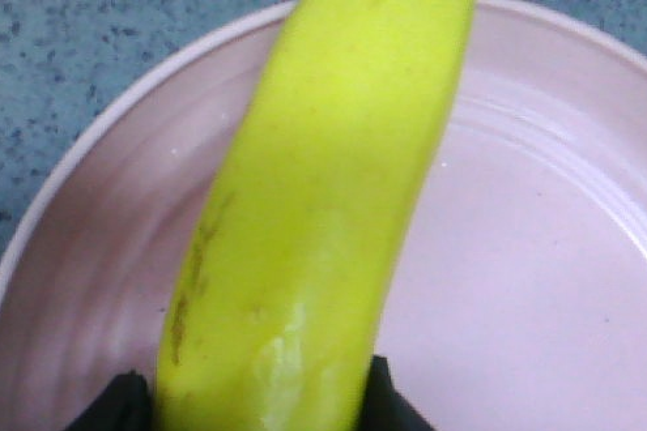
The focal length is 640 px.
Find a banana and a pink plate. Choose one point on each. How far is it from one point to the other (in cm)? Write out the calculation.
Banana: at (277, 307), depth: about 10.8 cm
Pink plate: at (532, 332), depth: about 16.4 cm
Offset in the image plane: about 6.6 cm
Depth offset = 16.4 - 10.8 = 5.6 cm
Total distance = sqrt(offset in the image plane^2 + depth offset^2) = sqrt(6.6^2 + 5.6^2) = 8.7 cm
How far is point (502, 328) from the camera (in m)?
0.163
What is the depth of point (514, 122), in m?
0.166
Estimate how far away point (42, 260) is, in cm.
13.3
